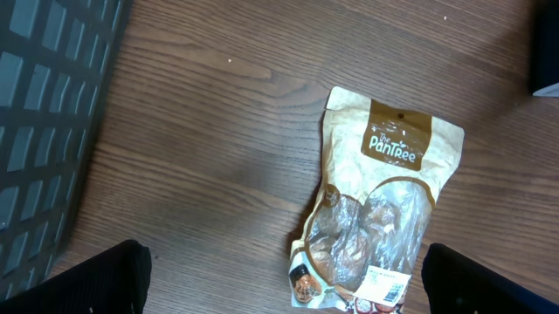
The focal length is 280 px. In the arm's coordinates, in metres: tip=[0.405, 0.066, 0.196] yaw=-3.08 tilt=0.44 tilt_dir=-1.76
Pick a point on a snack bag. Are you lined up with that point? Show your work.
Snack bag: pixel (393, 147)
Where the gripper would land: (256, 183)
Offset right in the picture ≈ 0.138 m
Offset up in the picture ≈ 0.039 m
Picture right, in the arm's axes = (cos(yaw), sin(yaw)) = (cos(-3.08), sin(-3.08)) = (-0.998, -0.062)
Picture up, in the arm's axes = (-sin(yaw), cos(yaw)) = (0.062, -0.998)
Move = offset right × picture right + offset up × picture up = 0.138 × (-0.998, -0.062) + 0.039 × (0.062, -0.998) = (-0.135, -0.047) m
Goal = tip + move = (0.405, 0.066) + (-0.135, -0.047) = (0.270, 0.019) m
Distance to move = √((-0.135)² + (-0.047)²) = 0.143 m
Lined up (within 0.02 m)? 0.143 ≥ 0.02, so no
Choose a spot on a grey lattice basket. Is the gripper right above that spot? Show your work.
Grey lattice basket: pixel (61, 34)
Where the gripper would land: (256, 183)
Offset right in the picture ≈ -0.125 m
Offset up in the picture ≈ 0.107 m
Picture right, in the arm's axes = (cos(yaw), sin(yaw)) = (cos(-3.08), sin(-3.08)) = (-0.998, -0.062)
Picture up, in the arm's axes = (-sin(yaw), cos(yaw)) = (0.062, -0.998)
Move = offset right × picture right + offset up × picture up = -0.125 × (-0.998, -0.062) + 0.107 × (0.062, -0.998) = (0.131, -0.099) m
Goal = tip + move = (0.405, 0.066) + (0.131, -0.099) = (0.536, -0.033) m
Distance to move = √(0.131² + (-0.099)²) = 0.164 m
Lined up (within 0.02 m)? 0.164 ≥ 0.02, so no
